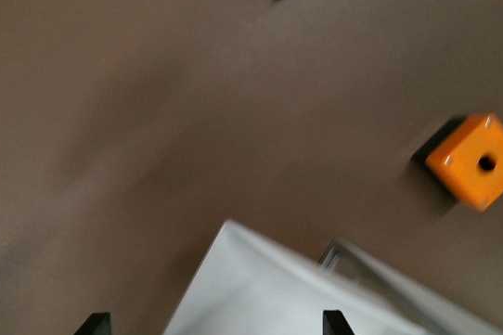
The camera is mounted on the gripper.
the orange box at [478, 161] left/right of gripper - Right.
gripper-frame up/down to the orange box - Up by 2.4in.
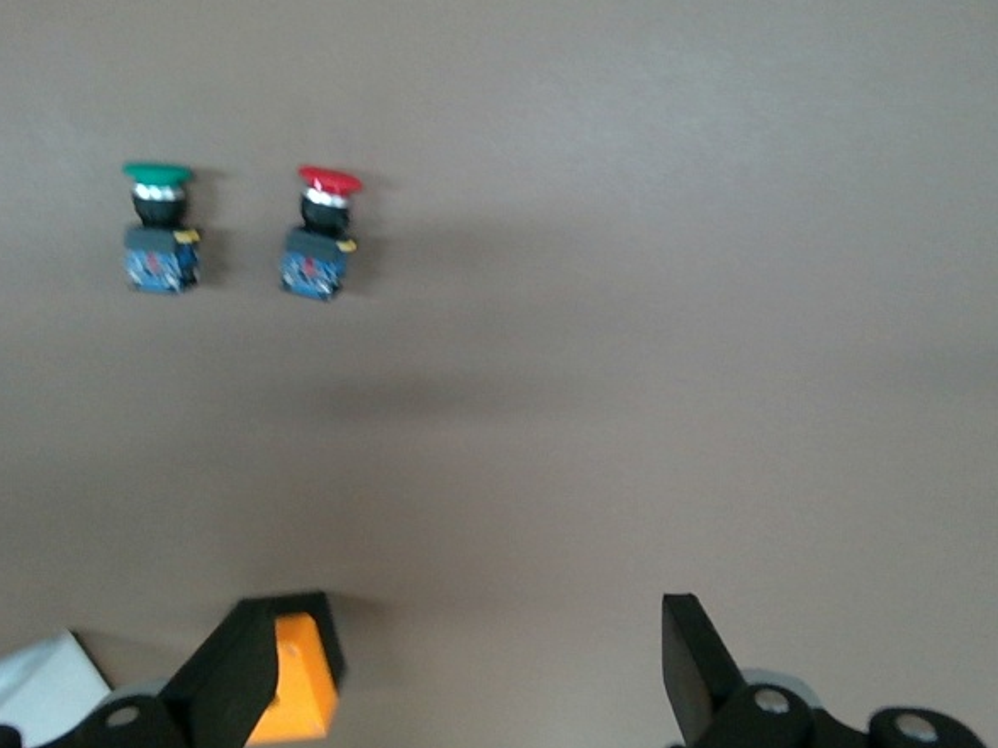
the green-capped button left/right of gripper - Left.
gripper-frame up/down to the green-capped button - Up by 5.9in.
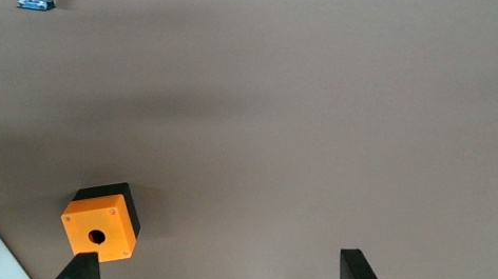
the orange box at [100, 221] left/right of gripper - Left.
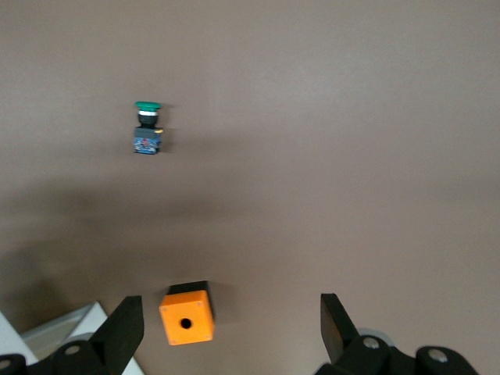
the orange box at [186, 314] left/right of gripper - Left.
